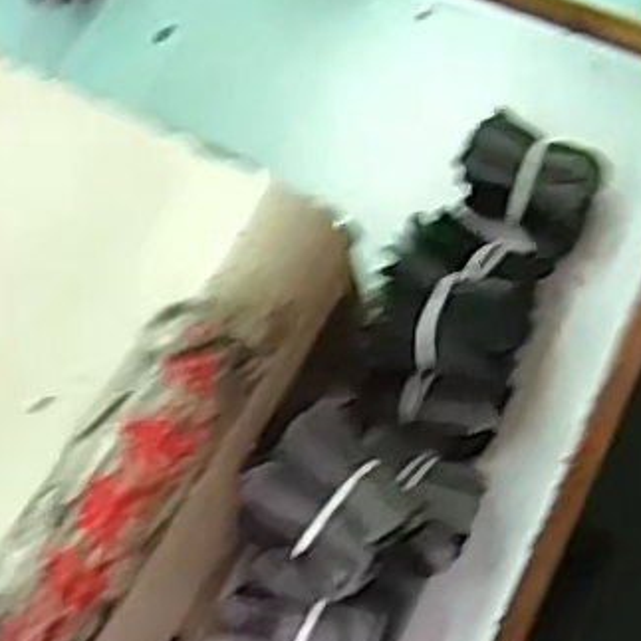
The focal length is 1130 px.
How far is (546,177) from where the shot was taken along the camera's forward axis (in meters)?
0.596

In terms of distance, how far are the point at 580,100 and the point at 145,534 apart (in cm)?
36.5

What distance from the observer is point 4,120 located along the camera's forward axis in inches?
21.60

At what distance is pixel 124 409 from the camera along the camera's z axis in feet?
1.571

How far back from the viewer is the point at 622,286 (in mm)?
612

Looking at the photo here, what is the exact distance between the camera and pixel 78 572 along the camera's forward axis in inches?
18.05

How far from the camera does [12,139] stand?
1.793 ft

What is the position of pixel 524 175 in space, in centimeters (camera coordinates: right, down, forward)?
(11.0, -7.8, 59.7)

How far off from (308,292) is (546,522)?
176 millimetres

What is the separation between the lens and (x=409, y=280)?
55.6 centimetres

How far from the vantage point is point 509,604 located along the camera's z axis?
55.9cm

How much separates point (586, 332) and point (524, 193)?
0.084 metres

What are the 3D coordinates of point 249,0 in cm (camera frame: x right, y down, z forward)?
(-4.4, -20.2, 72.1)

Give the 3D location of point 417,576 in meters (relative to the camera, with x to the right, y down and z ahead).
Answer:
(0.047, 0.123, 0.544)

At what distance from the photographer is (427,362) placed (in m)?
0.539
